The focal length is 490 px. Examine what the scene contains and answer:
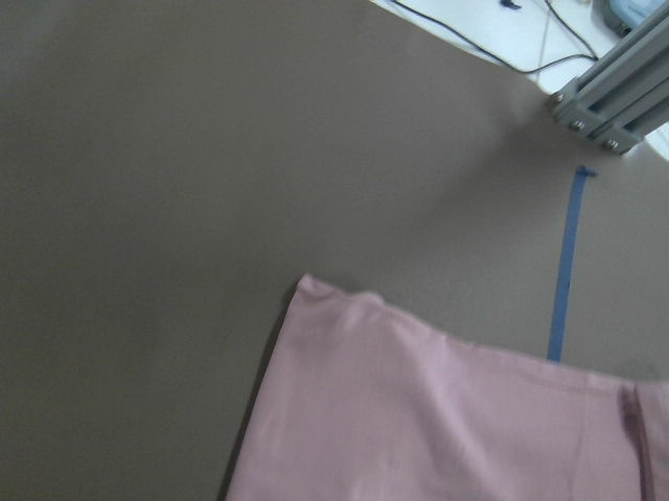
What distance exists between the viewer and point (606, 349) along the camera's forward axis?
32.6 centimetres

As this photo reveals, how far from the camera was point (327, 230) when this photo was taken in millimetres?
293

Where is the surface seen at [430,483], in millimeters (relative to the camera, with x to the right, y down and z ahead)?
(51, 123, 258)

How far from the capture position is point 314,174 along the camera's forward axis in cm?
30.4

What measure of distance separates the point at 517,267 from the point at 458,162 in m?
0.084

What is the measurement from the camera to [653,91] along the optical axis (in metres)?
0.332

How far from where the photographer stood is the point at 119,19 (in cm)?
29.9

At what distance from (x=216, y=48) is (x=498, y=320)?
0.822ft

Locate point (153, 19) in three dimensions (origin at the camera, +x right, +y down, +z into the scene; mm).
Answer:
(-115, -148, 307)

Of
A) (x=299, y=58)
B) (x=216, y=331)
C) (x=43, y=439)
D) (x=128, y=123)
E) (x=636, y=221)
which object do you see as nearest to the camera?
(x=43, y=439)

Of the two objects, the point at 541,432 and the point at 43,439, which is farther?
the point at 541,432

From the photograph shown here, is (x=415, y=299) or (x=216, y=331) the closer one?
(x=216, y=331)

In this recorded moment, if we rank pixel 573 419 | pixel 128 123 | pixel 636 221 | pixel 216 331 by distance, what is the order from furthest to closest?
pixel 636 221 > pixel 573 419 > pixel 128 123 > pixel 216 331

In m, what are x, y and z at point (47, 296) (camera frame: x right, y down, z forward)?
(-0.139, 0.021, 0.234)

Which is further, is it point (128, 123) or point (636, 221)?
point (636, 221)

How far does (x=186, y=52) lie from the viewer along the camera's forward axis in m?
0.306

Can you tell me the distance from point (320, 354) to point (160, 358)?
0.268 ft

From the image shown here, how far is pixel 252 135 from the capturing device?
30.0 cm

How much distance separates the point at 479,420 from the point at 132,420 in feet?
0.610

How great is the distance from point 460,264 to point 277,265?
12.0 centimetres

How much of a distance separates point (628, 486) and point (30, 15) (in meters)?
0.456

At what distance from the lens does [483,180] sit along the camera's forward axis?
34.4 cm

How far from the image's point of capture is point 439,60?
14.69 inches
